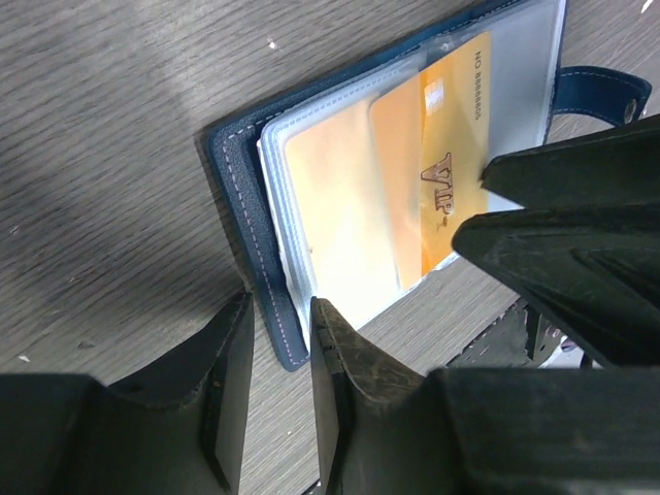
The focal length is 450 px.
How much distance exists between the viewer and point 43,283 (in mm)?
103

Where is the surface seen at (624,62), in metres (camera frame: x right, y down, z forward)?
(0.153, -0.097, 0.247)

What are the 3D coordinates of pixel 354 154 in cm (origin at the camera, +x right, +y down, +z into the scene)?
(0.7, -2.9, 13.9)

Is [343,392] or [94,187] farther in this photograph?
[94,187]

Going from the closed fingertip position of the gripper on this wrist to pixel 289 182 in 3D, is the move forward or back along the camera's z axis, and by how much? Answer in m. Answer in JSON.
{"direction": "back", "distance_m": 0.020}

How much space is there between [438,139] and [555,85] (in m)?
0.077

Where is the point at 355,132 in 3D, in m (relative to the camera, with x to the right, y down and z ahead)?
(0.007, -0.035, 0.136)

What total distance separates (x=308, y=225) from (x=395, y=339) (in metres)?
0.108

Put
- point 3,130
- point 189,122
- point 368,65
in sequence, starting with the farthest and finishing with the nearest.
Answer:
point 368,65 > point 189,122 > point 3,130

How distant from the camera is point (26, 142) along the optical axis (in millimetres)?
89

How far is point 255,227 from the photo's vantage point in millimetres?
132

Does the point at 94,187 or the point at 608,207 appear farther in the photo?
the point at 608,207

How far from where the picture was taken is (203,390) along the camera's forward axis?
6.9 cm

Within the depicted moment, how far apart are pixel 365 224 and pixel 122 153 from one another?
8.3 centimetres

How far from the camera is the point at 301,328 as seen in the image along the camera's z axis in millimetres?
162

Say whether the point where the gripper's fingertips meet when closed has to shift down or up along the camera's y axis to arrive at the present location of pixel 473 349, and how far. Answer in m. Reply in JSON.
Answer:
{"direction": "down", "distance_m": 0.046}

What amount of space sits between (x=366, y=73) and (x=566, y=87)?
0.118 meters

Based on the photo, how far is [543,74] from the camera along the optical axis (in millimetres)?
187

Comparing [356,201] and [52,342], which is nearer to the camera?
[52,342]

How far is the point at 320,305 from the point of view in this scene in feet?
0.424

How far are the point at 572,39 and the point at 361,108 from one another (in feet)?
0.430

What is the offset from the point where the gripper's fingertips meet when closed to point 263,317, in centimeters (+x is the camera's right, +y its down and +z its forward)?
(-0.6, 0.6, 0.8)

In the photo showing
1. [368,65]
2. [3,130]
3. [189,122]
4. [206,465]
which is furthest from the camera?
[368,65]

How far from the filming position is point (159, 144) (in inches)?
4.24

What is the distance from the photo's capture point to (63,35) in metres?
0.085

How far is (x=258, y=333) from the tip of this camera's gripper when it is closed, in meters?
0.019

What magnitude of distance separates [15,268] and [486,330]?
266mm
